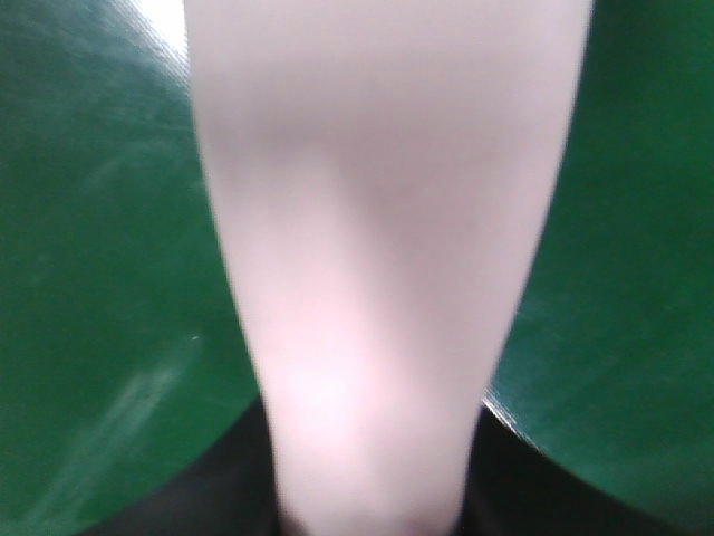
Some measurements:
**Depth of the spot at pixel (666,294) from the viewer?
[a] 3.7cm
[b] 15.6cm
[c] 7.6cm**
b

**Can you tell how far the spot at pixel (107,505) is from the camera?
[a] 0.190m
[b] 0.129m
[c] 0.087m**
a

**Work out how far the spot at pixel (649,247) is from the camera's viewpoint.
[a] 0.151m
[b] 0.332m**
a

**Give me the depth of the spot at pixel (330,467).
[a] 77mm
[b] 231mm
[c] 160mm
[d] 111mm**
a

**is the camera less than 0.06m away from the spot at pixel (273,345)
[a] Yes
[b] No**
b

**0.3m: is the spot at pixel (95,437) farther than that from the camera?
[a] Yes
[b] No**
b

